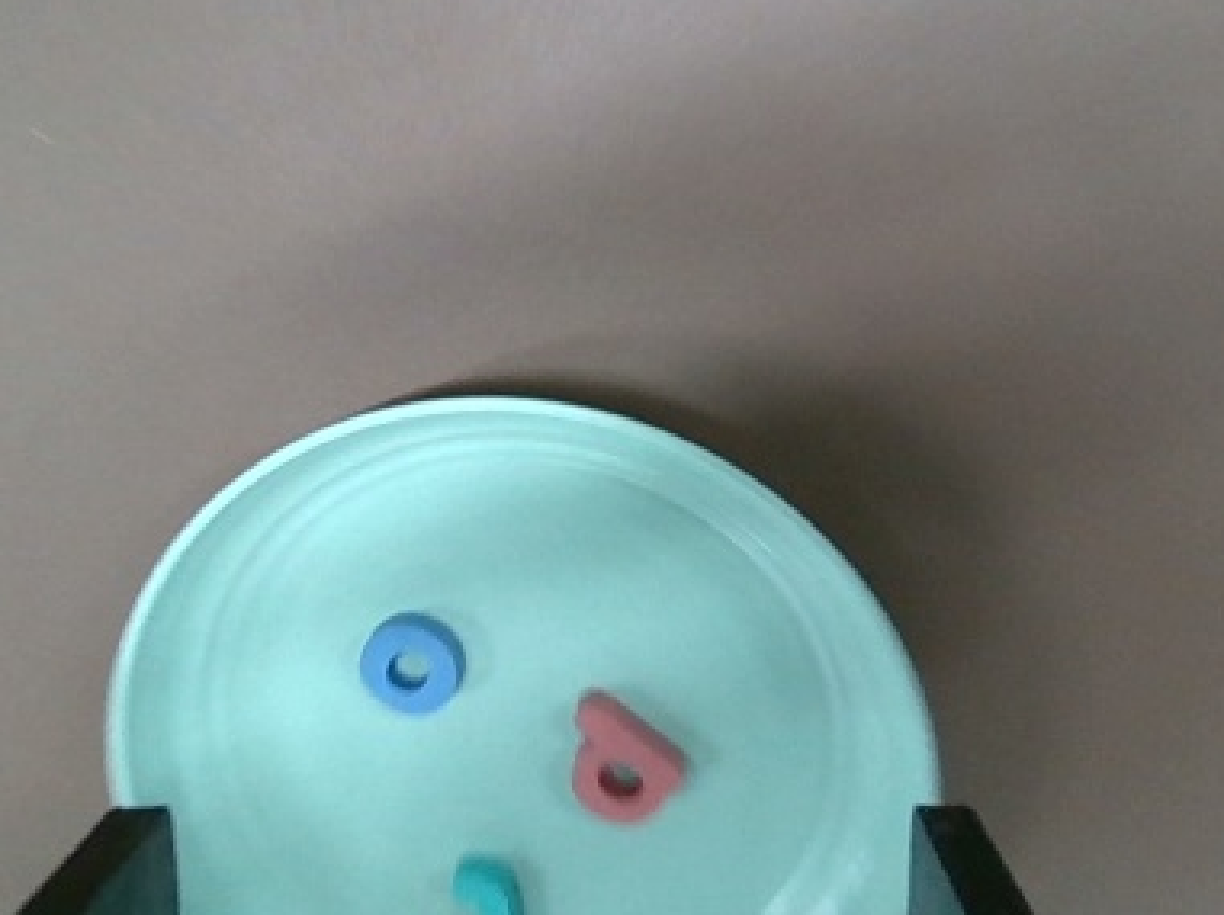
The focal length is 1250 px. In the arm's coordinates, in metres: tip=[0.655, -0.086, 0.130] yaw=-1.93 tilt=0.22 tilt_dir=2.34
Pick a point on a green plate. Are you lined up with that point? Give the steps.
Green plate: pixel (714, 560)
Where the gripper would land: (632, 480)
Gap right in the image ≈ 0.019 m
Gap up in the image ≈ -0.021 m
Image right, in the arm's axes = (cos(yaw), sin(yaw)) = (cos(-1.93), sin(-1.93)) = (-0.352, -0.936)
Image up, in the arm's axes = (-sin(yaw), cos(yaw)) = (0.936, -0.352)
Move = gap right * image right + gap up * image up = 0.019 * (-0.352, -0.936) + (-0.021) * (0.936, -0.352) = (-0.026, -0.010) m
Goal = tip + move = (0.655, -0.086) + (-0.026, -0.010) = (0.629, -0.096) m
Length of the move = sqrt((-0.026)^2 + (-0.010)^2) = 0.028 m
Lined up (within 0.02 m)? 0.028 >= 0.02, so no
